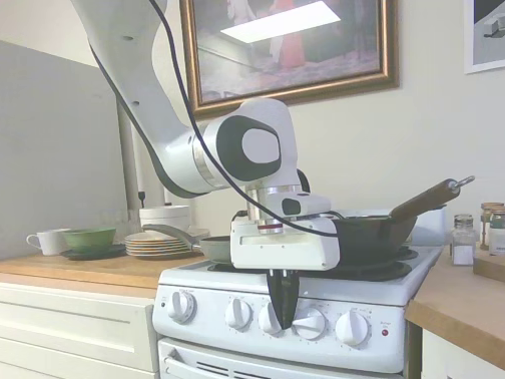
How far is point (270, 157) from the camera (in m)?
0.528
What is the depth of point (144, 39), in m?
0.464
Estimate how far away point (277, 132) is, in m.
0.543
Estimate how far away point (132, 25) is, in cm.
42.8
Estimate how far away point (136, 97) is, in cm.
51.6
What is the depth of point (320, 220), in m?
0.559
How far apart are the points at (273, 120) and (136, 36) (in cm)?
19.9
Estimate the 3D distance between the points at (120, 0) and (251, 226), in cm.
33.9
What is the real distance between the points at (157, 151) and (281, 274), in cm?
25.3
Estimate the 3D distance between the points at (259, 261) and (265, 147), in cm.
19.0
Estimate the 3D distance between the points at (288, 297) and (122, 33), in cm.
40.3
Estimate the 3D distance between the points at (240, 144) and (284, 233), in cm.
15.7
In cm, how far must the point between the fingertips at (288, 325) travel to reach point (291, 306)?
3.6
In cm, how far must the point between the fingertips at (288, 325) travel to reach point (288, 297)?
5.3
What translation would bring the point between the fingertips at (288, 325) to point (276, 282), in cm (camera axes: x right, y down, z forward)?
-1.9, -7.0, -1.1
